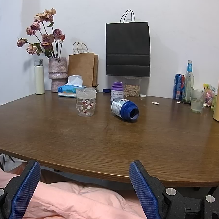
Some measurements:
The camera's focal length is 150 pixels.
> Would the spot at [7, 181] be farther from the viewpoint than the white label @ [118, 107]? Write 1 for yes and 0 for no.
0
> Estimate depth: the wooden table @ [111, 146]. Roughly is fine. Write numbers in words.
thirty-two centimetres
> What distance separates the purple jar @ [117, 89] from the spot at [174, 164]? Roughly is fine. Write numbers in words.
forty-six centimetres
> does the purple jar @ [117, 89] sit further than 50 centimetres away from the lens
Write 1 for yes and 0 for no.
1
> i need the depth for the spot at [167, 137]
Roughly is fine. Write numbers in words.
thirty-eight centimetres
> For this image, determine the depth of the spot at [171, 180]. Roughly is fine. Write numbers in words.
twenty-two centimetres
